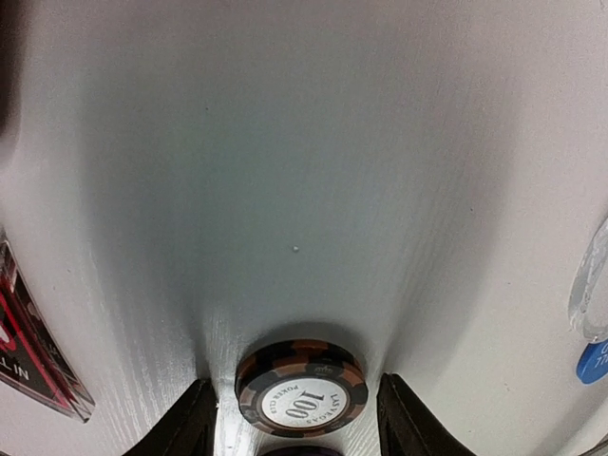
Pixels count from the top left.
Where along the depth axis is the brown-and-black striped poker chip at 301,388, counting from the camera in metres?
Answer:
0.086
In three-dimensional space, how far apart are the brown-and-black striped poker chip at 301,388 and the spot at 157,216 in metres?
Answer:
0.061
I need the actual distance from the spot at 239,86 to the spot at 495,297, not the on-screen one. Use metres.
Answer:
0.092
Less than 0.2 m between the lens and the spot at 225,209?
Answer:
yes
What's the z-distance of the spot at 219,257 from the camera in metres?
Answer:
0.075
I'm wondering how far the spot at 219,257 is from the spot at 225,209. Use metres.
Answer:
0.012
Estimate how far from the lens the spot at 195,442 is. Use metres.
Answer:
0.073
